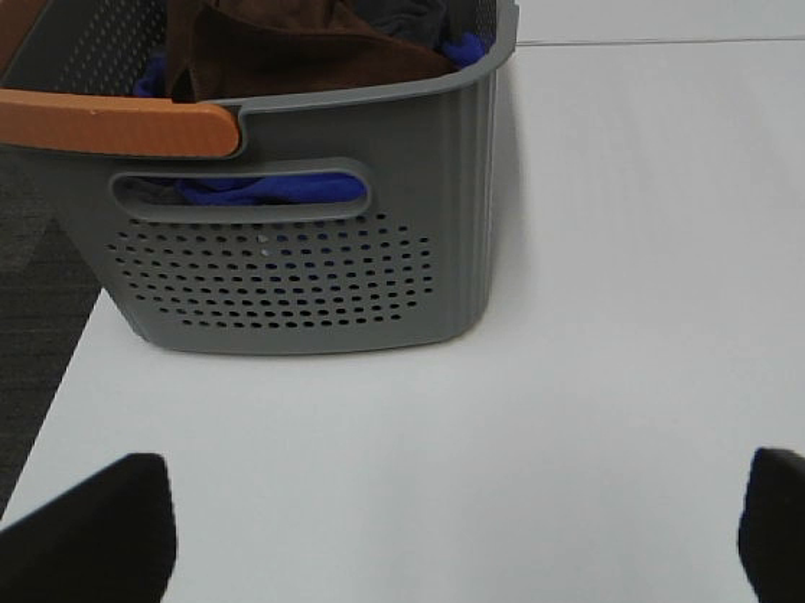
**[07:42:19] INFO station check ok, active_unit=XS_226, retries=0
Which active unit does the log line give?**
XS_226

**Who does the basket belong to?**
I can't tell from the photo who owns the basket.

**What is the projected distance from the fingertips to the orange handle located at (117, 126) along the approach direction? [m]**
0.213 metres.

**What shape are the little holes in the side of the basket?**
The little holes are small rounded ovals arranged in rows.

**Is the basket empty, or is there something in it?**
The basket is not empty, as it has cloths in it.

